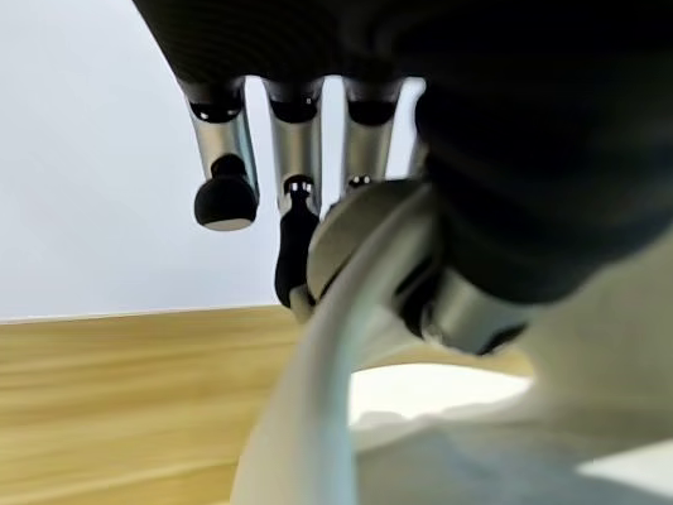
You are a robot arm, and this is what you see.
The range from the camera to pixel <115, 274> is seventeen centimetres.
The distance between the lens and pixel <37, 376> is eleven centimetres.
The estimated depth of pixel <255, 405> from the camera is thirteen centimetres.
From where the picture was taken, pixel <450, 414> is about fourteen centimetres away.
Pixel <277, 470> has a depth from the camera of six centimetres.
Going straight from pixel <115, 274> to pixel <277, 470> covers fourteen centimetres.
